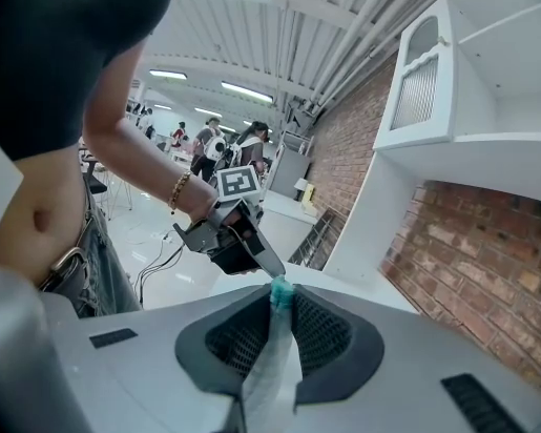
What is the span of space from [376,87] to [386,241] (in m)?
1.511

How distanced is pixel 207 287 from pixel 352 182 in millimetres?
1540

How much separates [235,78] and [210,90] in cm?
138.3

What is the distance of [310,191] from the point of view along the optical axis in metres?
2.147

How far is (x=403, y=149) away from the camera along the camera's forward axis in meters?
0.344

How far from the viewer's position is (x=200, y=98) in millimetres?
3673

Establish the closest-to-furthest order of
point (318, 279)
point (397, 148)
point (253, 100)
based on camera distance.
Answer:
point (397, 148), point (318, 279), point (253, 100)

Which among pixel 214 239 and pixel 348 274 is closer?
pixel 214 239

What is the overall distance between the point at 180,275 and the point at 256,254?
1467mm

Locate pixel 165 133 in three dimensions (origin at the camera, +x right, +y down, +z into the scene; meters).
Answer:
(-3.081, -2.330, 3.833)

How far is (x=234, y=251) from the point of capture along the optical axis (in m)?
0.260

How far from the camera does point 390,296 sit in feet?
1.517

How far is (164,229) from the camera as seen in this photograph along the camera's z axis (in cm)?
185.8

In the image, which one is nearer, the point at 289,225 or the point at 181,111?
the point at 289,225

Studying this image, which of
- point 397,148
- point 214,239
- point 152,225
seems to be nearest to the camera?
point 214,239

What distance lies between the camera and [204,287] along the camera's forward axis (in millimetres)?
1318

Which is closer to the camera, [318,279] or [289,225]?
[318,279]

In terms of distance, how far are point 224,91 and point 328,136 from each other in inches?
129.92

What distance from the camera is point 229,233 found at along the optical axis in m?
0.250

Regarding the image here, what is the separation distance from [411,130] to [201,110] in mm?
4984

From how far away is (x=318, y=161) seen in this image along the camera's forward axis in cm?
234.9

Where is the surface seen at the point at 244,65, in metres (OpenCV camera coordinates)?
(-0.604, -3.055, 2.448)

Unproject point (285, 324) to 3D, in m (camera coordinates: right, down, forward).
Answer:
(0.009, 0.075, 0.099)
